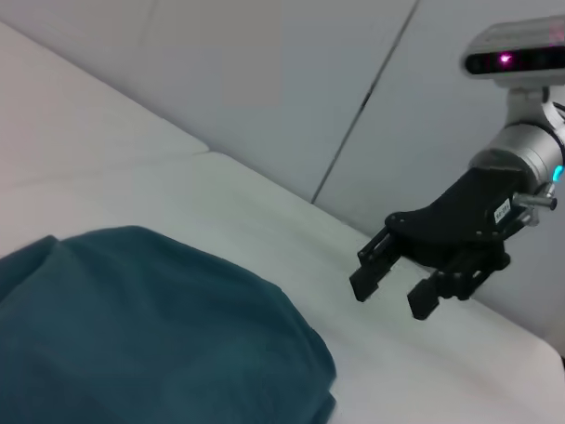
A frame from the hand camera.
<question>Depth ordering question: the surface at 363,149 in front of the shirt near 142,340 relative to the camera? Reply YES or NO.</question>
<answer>NO</answer>
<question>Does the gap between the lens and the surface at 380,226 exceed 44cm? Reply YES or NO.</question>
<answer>YES</answer>
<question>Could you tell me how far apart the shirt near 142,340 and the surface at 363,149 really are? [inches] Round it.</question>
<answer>~23in</answer>
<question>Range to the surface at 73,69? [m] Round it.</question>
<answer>The depth is 0.95m.</answer>
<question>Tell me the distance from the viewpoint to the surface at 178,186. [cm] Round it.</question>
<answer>70cm.</answer>
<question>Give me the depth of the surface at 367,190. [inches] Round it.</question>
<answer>Its depth is about 33in.</answer>
